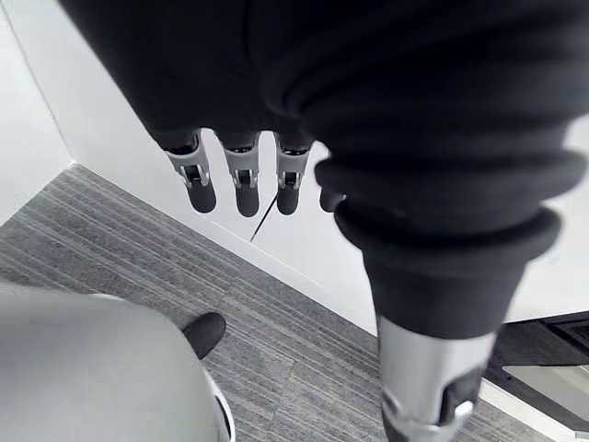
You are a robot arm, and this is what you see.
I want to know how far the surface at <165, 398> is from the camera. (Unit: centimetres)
~13.3 centimetres.
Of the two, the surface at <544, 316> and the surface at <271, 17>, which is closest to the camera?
The surface at <271, 17>.
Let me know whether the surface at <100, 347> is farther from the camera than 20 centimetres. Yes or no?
No.
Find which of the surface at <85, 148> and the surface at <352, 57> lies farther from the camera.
The surface at <85, 148>.
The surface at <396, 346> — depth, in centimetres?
~6.8 centimetres.
